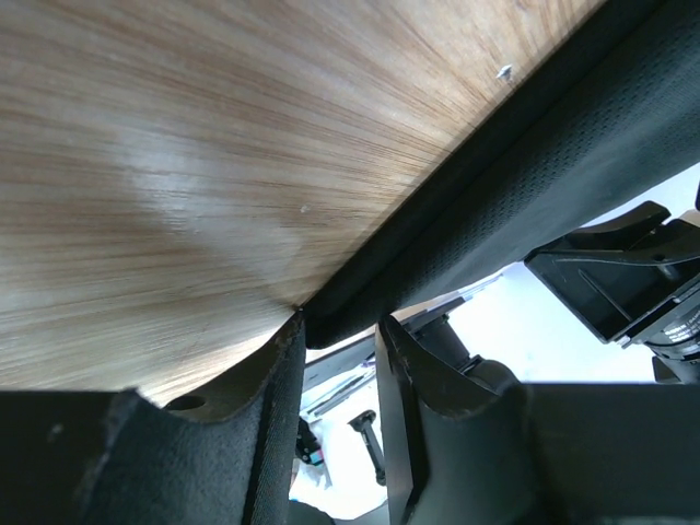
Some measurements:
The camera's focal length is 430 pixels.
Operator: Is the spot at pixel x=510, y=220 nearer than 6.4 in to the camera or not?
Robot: yes
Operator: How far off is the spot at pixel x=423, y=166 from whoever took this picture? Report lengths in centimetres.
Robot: 9.5 cm
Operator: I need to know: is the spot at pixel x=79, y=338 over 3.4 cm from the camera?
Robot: yes
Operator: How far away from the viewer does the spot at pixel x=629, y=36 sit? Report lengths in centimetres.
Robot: 7.9 cm
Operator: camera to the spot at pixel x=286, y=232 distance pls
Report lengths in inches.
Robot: 3.3 in
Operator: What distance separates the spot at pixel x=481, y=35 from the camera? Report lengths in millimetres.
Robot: 62 mm
